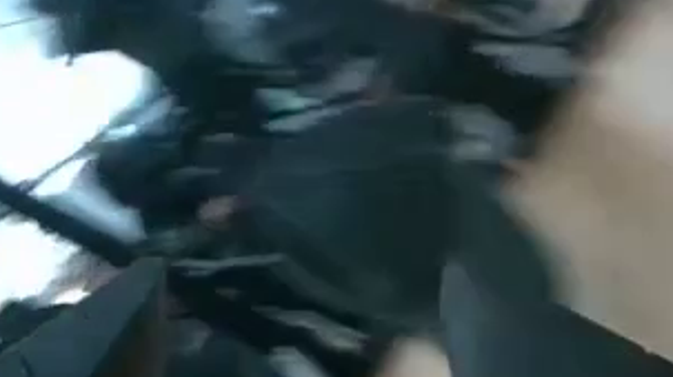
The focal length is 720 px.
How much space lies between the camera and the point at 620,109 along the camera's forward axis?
0.503m

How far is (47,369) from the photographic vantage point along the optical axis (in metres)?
0.065

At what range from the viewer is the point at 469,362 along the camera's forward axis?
0.108 m

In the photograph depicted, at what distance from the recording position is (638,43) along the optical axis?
520mm

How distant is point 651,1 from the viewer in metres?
0.529

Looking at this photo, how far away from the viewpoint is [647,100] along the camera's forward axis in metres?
0.481

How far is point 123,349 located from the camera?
74 millimetres
